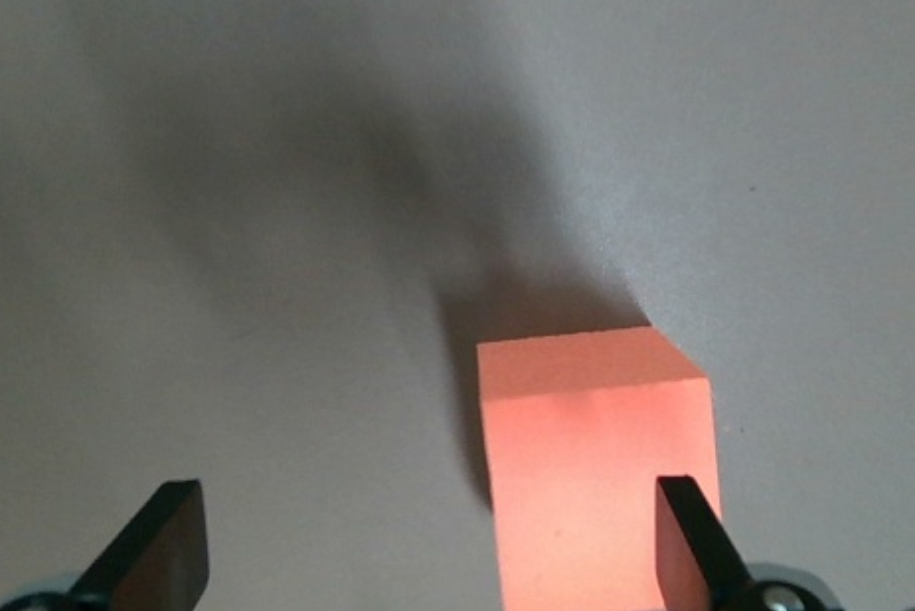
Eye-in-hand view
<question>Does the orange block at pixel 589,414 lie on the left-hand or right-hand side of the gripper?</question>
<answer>Right</answer>
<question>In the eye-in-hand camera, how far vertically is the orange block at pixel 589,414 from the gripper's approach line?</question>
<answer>Up: 4 millimeters</answer>
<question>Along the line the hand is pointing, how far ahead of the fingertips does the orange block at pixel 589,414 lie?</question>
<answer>33 millimeters</answer>
